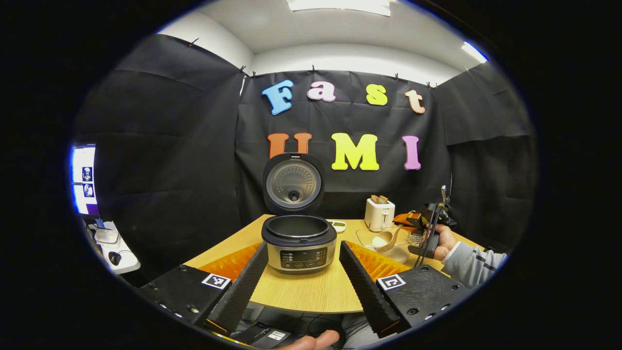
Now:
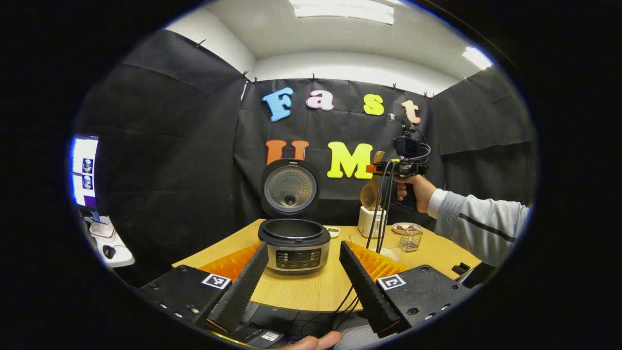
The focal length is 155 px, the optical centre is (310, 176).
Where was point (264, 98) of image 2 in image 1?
[264, 92]
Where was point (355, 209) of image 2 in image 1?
[362, 202]
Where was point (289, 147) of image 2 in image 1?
[292, 139]
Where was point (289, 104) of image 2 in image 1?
[290, 96]
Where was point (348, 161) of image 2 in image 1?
[353, 152]
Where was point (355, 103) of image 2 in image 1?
[357, 93]
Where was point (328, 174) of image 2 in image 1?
[333, 166]
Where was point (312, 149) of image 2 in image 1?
[316, 142]
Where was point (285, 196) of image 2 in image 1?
[288, 191]
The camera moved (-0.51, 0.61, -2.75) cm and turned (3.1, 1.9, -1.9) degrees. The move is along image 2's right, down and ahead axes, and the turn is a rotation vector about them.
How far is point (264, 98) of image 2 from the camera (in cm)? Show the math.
Same point in image 1: (264, 92)
Lens distortion: too large to triangulate
Depth by eye ≈ 111.4 cm
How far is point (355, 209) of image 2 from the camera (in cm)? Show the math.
Same point in image 1: (362, 202)
Lens distortion: too large to triangulate
Depth by eye ≈ 106.0 cm
